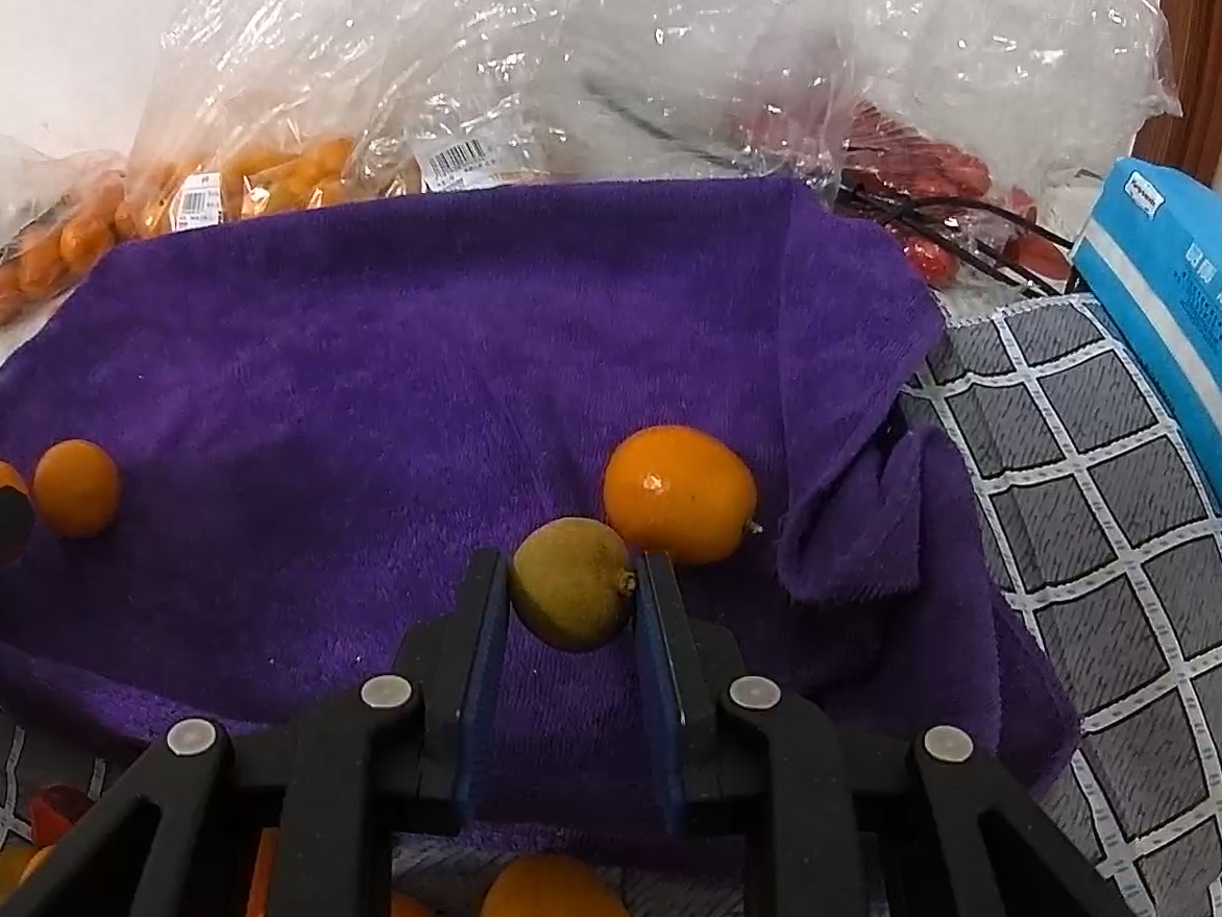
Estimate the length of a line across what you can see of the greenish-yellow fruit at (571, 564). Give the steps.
True size ≈ 2.5 cm
Edge pixels: (571, 517), (571, 651)
Apparent size = 651 − 517 = 134 px
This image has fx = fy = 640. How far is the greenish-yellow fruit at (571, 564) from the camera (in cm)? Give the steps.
Distance = focal length × true size / apparent size = 640 × 2.5 / 134 = 11.9 cm
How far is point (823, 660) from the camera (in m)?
0.127
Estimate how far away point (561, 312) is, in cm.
22.8
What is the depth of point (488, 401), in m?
0.202
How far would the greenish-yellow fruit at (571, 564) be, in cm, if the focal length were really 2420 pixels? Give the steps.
Distance = focal length × true size / apparent size = 2420 × 2.5 / 134 = 45.1 cm
